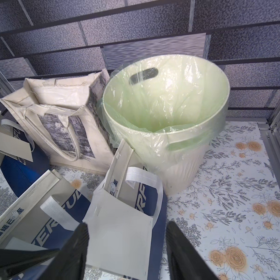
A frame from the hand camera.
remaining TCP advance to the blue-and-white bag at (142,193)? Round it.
18 cm
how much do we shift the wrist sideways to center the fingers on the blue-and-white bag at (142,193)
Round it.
right: 4 cm
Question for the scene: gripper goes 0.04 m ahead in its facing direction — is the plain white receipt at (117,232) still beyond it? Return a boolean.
true
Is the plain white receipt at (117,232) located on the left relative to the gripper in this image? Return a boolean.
true
